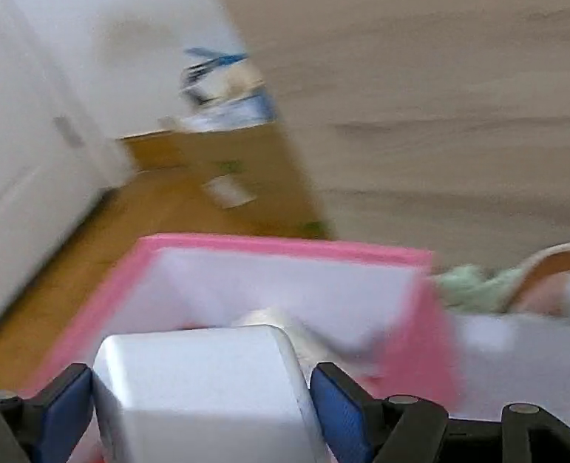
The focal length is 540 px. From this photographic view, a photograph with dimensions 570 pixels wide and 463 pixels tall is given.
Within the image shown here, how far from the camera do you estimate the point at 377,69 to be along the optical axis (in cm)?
60.4

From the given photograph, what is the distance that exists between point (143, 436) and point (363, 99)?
0.584m

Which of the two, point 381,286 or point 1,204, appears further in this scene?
point 1,204

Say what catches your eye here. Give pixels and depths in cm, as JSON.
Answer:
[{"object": "white block", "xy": [207, 423], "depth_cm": 11.6}]

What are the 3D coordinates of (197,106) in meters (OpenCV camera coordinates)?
(-0.177, -0.262, 1.110)

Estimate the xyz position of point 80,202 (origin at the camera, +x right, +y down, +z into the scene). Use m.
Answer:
(-0.571, -0.085, 1.458)

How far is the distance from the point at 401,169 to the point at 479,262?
0.177 m

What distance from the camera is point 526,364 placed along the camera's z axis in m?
0.307

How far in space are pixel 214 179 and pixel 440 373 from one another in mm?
859

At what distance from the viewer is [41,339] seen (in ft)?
3.682

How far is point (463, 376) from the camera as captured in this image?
1.046ft

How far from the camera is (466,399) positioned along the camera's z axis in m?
0.306

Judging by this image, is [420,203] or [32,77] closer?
[420,203]

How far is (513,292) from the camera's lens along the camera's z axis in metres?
0.667

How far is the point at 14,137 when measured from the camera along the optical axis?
128.0 centimetres

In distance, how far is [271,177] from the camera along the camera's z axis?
0.956 m

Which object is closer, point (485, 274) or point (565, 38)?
point (565, 38)

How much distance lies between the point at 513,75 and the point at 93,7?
106.1 cm
